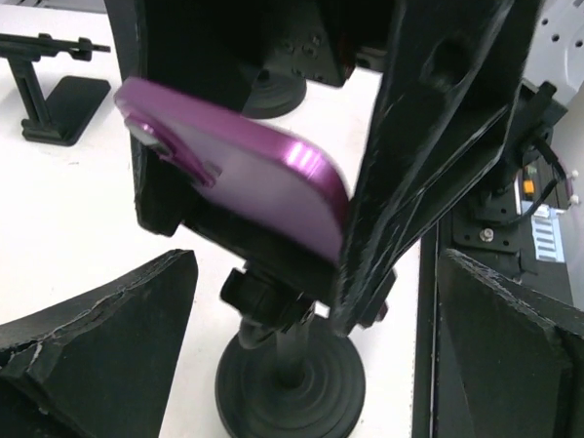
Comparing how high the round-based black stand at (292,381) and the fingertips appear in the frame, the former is lower.
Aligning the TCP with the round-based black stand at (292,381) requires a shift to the left.
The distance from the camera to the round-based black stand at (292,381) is 320 millimeters.
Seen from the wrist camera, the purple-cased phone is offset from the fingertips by 12 millimeters to the left.
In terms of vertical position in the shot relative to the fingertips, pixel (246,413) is further down.
